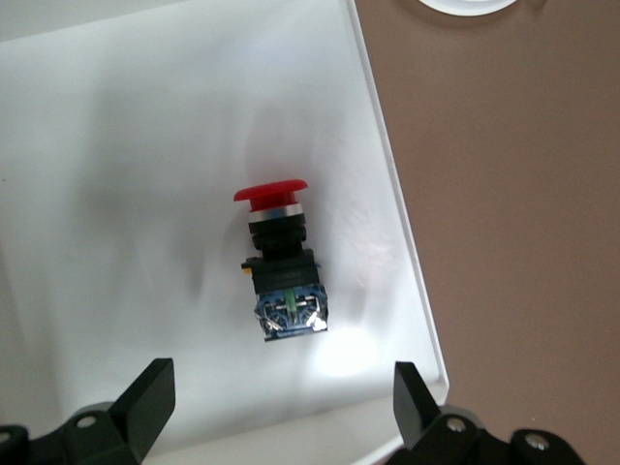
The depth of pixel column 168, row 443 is 8.3 inches.
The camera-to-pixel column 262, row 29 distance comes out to 8.3 inches.
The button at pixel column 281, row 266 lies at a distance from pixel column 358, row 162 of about 3.0 inches.
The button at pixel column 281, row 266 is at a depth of 7.3 inches.
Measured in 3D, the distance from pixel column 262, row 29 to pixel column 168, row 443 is 9.5 inches.
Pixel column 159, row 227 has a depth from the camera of 8.3 inches.
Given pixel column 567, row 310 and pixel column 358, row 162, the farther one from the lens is pixel column 567, row 310.
